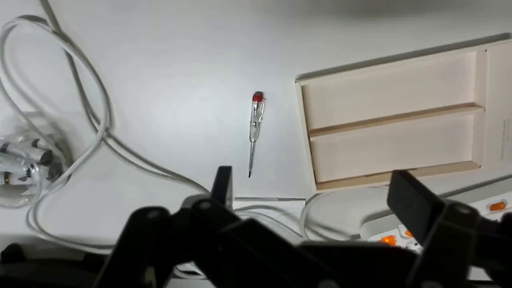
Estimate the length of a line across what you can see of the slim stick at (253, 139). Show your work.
True size ≈ 14.5 cm
Opposite edges: (250, 177), (259, 90)
Apparent size = √((259 - 250)² + (177 - 90)²) = 87 px
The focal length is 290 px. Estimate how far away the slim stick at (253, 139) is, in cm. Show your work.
Distance = focal length × true size / apparent size = 290 × 14.5 / 87 = 48.3 cm
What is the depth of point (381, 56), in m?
0.42
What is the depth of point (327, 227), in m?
0.52
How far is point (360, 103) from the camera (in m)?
0.44
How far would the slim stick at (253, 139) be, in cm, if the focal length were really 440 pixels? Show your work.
Distance = focal length × true size / apparent size = 440 × 14.5 / 87 = 73.3 cm
